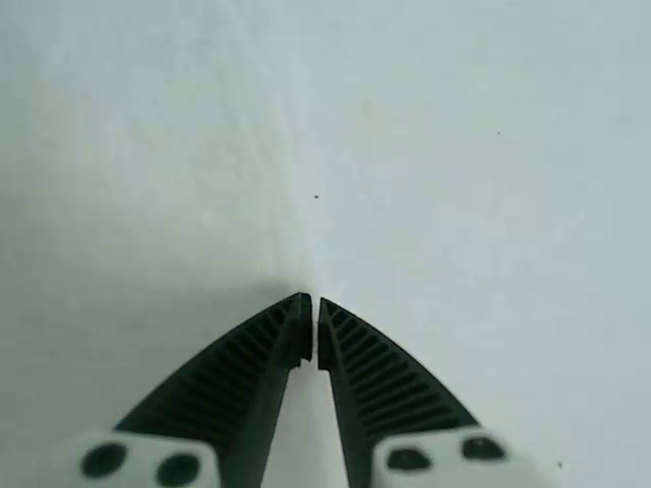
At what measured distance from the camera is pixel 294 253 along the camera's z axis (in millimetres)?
130

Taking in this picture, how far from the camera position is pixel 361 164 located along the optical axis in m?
0.131

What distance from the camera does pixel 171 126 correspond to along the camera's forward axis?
0.123 m

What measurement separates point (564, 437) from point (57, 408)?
149 mm

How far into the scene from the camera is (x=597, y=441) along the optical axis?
14.8 centimetres

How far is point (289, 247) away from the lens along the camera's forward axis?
5.12 inches

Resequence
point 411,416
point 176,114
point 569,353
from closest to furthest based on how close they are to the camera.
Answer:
point 411,416 → point 176,114 → point 569,353

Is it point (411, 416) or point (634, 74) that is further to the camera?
point (634, 74)

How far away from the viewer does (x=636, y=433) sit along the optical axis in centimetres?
15.1

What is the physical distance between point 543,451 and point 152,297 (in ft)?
0.419

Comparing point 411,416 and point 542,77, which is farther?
point 542,77

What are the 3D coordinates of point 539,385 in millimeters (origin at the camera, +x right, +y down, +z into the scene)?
(63, 44, 144)

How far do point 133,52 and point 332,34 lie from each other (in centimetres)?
5.3

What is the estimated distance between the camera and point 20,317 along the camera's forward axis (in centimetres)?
12.0

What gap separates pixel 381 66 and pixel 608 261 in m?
0.094

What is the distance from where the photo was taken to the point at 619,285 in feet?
0.485

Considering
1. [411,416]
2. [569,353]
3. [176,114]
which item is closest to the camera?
[411,416]

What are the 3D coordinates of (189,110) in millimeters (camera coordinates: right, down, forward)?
(-39, -36, 123)

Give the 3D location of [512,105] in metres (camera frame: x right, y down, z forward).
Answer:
(0.051, -0.040, 0.134)

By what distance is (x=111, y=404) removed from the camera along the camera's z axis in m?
0.125

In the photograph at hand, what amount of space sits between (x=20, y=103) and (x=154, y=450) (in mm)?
96

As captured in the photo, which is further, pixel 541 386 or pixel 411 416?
pixel 541 386
